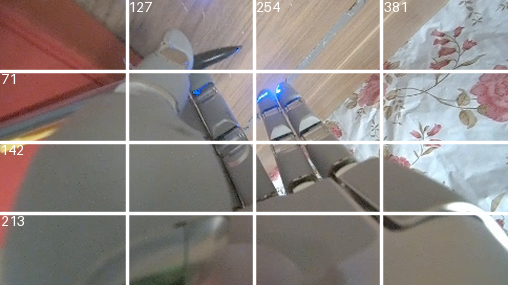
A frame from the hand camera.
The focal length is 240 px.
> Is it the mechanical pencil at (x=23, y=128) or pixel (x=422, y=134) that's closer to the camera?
mechanical pencil at (x=23, y=128)
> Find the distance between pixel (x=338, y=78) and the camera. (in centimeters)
40.7
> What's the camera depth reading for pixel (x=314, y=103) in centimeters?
42.9
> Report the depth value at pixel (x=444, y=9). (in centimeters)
43.9
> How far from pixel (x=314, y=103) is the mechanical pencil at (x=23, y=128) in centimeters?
38.9
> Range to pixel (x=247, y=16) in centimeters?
19.7
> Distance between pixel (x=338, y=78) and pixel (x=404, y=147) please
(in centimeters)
18.1
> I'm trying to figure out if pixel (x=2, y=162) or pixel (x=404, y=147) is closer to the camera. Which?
pixel (x=2, y=162)
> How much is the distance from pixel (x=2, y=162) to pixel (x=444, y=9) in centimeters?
63.6
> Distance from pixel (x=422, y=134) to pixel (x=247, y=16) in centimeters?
39.8
